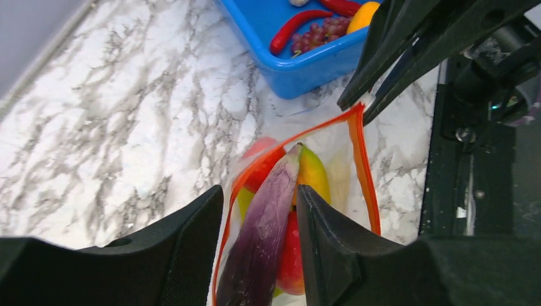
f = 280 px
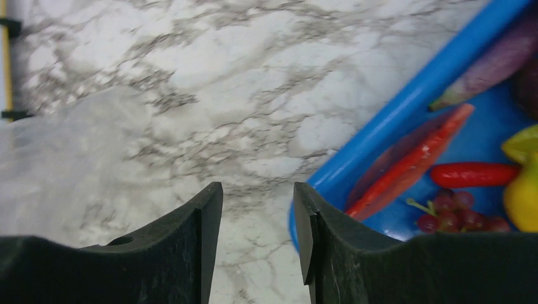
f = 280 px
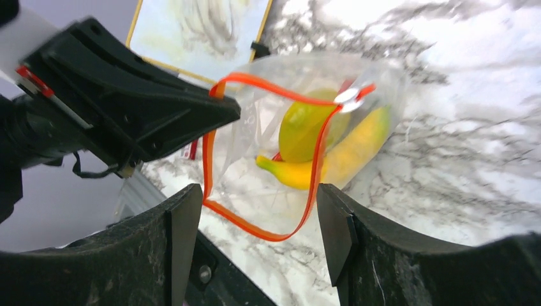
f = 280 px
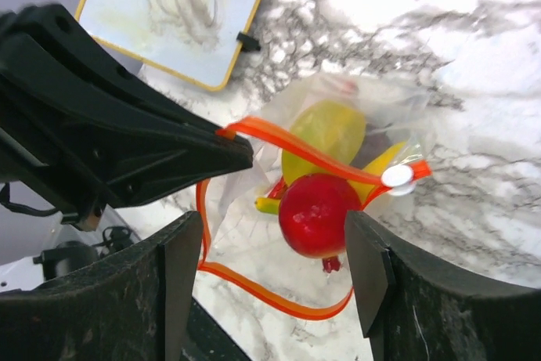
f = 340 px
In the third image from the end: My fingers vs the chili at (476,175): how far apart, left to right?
8.2in to the right
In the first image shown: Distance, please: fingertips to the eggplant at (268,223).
2.1in
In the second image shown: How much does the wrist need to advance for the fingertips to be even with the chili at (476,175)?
2.7in
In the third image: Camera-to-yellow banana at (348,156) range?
10.7in
